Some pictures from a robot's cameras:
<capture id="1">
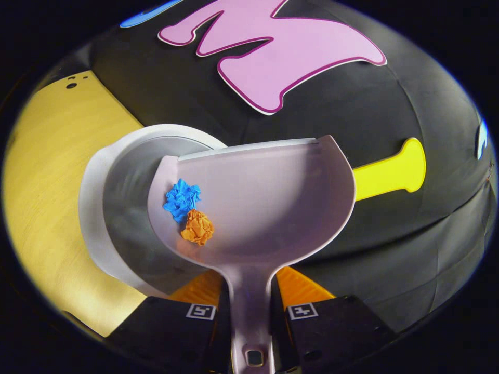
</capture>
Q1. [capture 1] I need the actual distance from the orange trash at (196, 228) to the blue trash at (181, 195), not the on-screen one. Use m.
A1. 0.044 m

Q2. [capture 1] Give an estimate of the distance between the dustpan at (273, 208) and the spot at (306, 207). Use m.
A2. 0.033 m

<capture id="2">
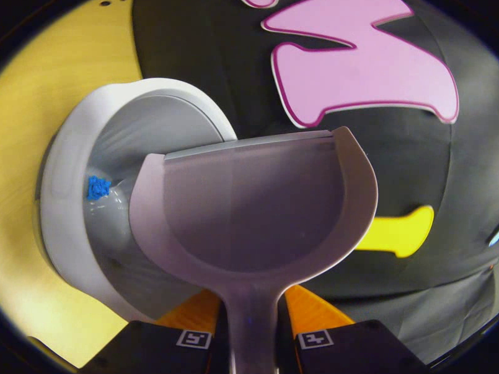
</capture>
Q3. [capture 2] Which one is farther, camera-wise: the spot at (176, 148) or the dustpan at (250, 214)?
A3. the spot at (176, 148)

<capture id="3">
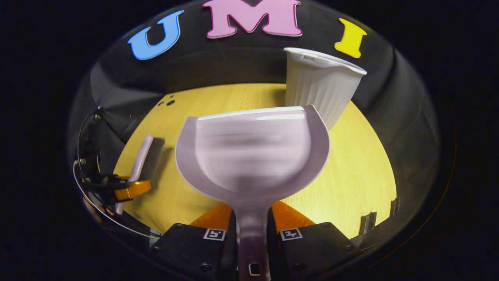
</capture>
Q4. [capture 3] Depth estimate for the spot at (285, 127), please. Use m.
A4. 0.170 m

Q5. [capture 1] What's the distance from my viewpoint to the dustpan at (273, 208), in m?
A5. 0.159 m

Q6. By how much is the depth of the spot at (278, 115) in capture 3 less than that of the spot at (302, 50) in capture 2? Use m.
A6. 0.068 m

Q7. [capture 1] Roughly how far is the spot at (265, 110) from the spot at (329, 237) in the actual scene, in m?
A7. 0.265 m

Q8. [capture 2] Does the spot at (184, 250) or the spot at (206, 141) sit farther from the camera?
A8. the spot at (206, 141)

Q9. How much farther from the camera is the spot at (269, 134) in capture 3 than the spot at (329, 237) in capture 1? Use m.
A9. 0.060 m

